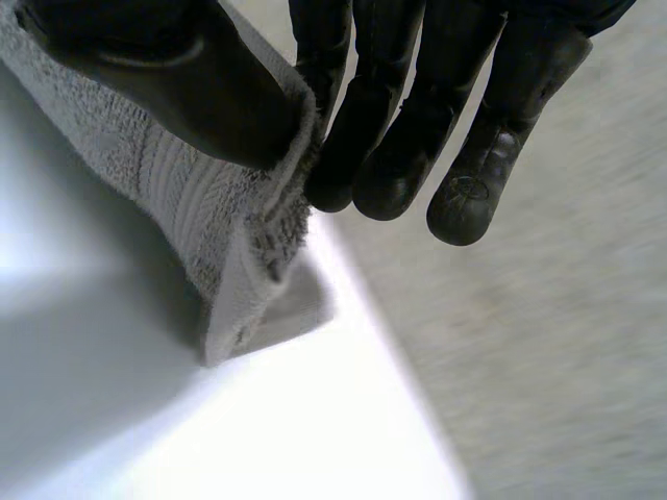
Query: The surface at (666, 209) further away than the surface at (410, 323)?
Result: No
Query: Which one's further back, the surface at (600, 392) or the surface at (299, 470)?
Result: The surface at (600, 392)
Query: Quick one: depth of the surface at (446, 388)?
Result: ~0.592 m
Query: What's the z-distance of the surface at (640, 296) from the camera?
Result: ~0.497 m
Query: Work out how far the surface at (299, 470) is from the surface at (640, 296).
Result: ~0.459 m
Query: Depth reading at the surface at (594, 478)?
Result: ~0.530 m
